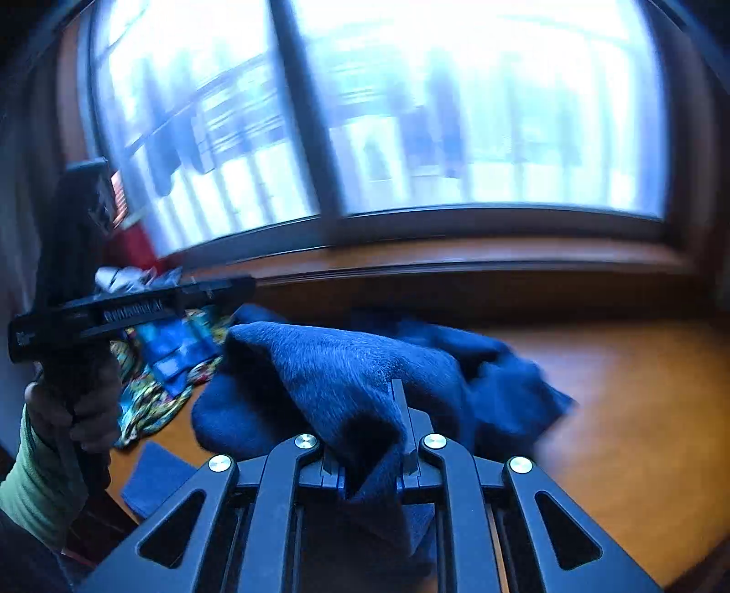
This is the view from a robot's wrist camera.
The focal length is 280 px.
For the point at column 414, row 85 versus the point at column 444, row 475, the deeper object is the point at column 414, row 85.
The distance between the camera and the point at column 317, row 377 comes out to 4 in.
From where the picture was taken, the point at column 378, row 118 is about 14 in away.
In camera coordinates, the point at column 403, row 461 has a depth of 3 in.
